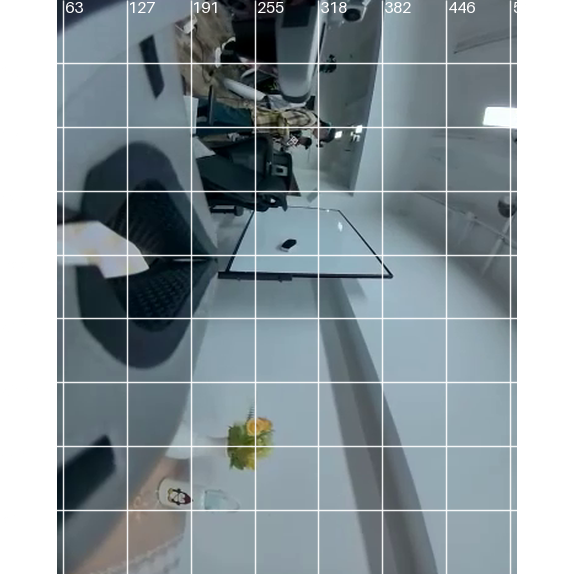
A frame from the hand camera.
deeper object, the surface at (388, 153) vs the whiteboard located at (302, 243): the surface at (388, 153)
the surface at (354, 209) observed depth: 241cm
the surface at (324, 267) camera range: 98cm
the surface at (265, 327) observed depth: 104cm
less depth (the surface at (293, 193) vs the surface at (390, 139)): the surface at (390, 139)
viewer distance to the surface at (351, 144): 345cm
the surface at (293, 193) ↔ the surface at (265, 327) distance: 255cm
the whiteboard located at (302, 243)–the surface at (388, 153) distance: 219cm
